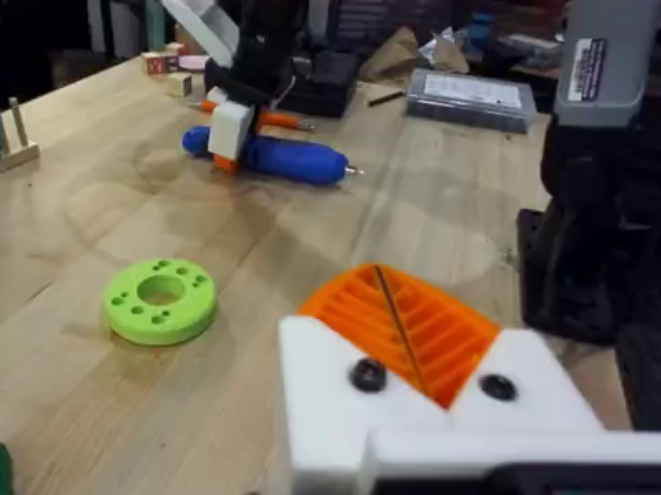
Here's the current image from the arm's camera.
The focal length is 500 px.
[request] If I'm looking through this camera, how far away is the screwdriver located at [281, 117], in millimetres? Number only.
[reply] 749
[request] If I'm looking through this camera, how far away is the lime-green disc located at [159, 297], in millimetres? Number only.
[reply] 413
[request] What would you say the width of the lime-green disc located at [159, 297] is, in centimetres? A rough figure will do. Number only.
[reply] 9
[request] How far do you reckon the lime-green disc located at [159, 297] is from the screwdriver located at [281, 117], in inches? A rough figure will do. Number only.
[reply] 17
